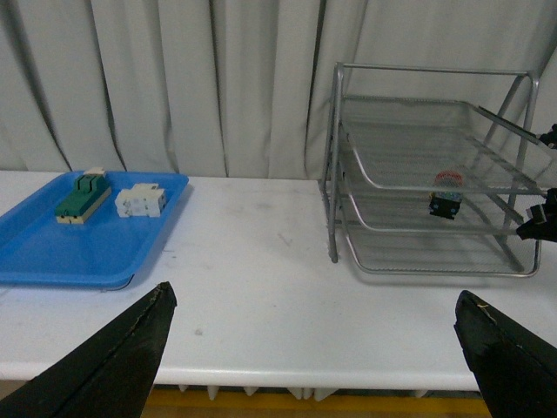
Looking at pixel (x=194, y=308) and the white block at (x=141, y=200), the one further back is the white block at (x=141, y=200).
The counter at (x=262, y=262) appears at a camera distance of fifty-three centimetres.
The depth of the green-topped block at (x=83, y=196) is sixty-two centimetres.
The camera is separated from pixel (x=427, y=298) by forty-seven centimetres.
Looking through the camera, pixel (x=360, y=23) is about fifty-nine centimetres away.
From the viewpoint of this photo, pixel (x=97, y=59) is sixty-three centimetres away.
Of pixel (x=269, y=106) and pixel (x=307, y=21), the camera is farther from pixel (x=269, y=106).
